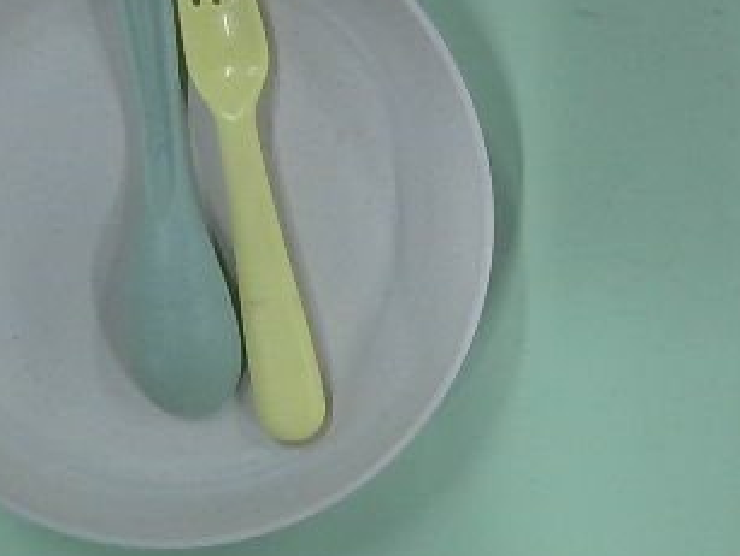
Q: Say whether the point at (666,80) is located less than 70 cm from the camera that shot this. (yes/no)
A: Yes.
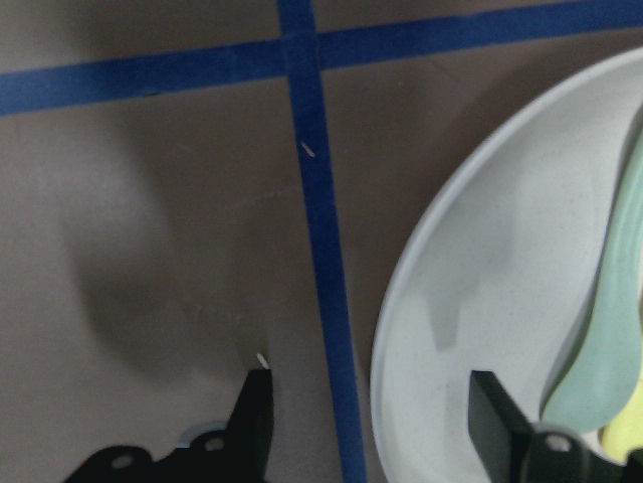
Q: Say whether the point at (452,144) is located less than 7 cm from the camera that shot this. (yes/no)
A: No.
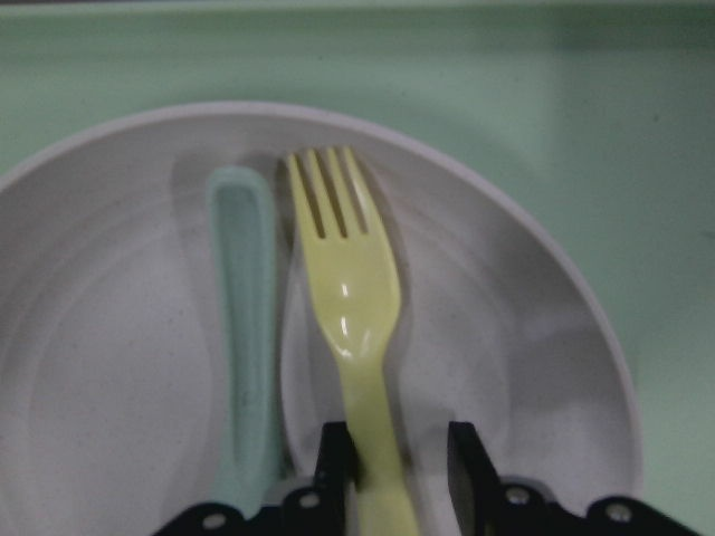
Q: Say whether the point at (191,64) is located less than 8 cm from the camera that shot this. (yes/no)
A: No.
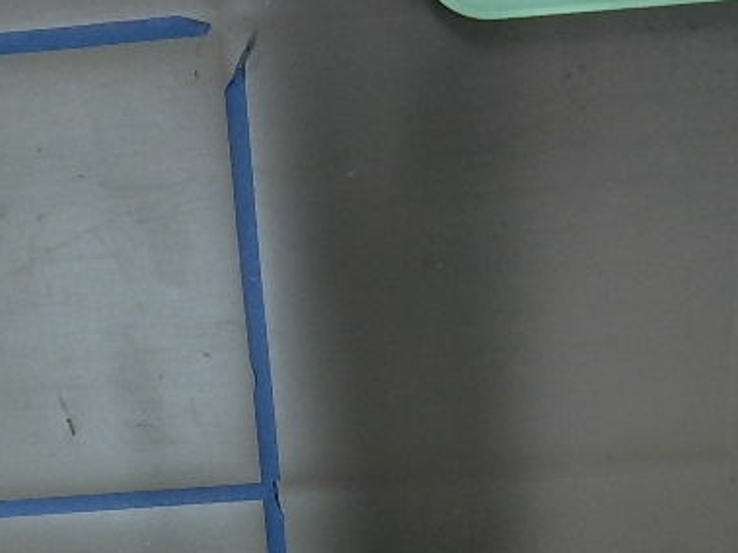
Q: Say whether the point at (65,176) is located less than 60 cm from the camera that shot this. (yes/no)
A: Yes.
